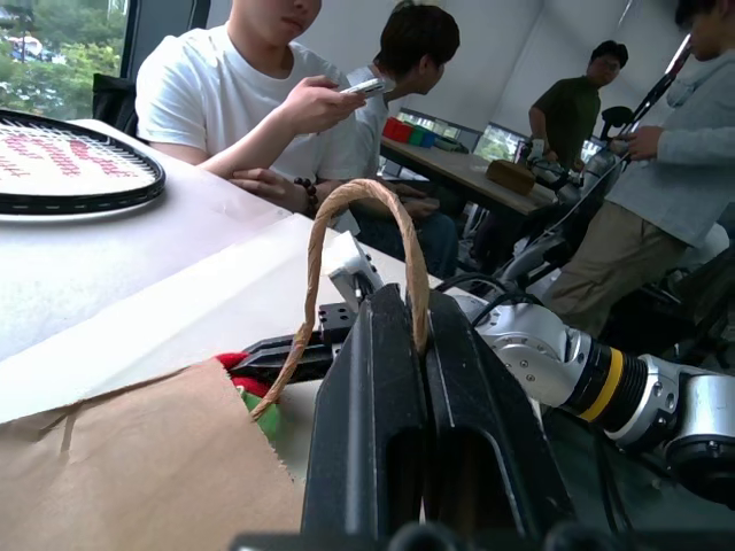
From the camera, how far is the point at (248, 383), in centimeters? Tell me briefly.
The point at (248, 383) sits 30 cm from the camera.

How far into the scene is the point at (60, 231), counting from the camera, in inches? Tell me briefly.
The point at (60, 231) appears at a camera distance of 16 in.

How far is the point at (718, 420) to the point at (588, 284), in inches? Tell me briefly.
distance from the point at (718, 420) to the point at (588, 284) is roughly 47 in

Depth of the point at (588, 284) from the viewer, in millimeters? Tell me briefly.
The z-distance from the camera to the point at (588, 284) is 1375 mm.

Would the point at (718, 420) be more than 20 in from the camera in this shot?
No.

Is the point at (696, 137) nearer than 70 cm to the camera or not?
No.

